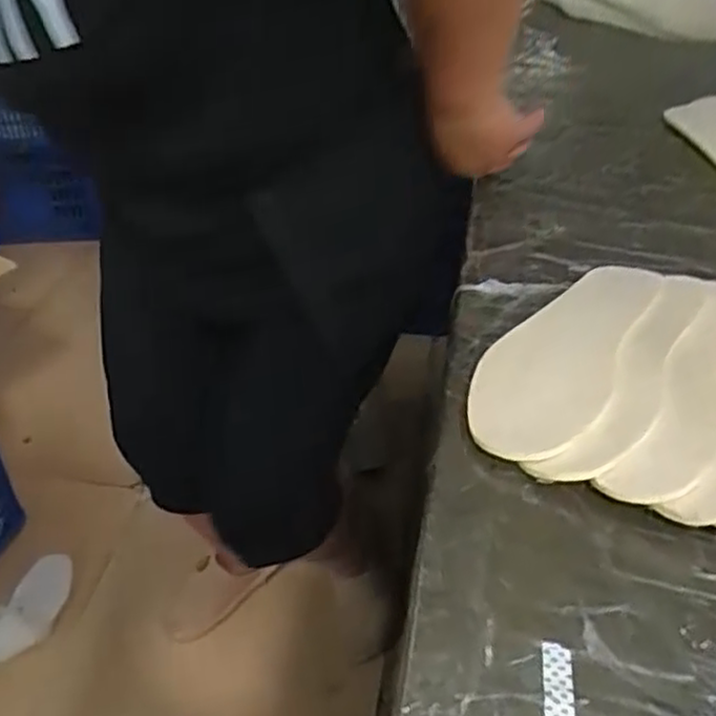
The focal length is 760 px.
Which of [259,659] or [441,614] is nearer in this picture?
[441,614]

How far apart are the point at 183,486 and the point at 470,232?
0.50 meters

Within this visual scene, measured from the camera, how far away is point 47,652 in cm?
116.4

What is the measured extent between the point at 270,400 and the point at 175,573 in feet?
1.82

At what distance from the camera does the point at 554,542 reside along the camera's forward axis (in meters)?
0.42

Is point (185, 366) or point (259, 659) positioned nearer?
point (185, 366)

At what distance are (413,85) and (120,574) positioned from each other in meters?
0.99

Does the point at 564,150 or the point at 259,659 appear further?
the point at 259,659

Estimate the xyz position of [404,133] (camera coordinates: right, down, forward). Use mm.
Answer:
(37, -180, 606)

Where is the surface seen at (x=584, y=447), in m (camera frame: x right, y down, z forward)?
(0.137, 0.054, 0.458)

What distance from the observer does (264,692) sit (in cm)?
113.0

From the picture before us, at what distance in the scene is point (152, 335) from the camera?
2.396 ft

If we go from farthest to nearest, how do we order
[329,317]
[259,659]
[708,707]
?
[259,659], [329,317], [708,707]

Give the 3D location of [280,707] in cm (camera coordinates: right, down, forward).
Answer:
(-11.3, 51.1, 110.5)

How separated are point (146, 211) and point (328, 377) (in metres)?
0.27

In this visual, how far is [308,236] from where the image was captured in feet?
2.17

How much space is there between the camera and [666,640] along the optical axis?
384 mm

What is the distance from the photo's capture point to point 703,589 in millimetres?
408

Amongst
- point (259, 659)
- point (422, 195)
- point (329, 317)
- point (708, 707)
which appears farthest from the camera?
point (259, 659)

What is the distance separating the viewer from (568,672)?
1.203 feet

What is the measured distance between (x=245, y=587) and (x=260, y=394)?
1.720 feet

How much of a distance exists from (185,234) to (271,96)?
34.6 cm

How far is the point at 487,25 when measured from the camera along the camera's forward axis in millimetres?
631
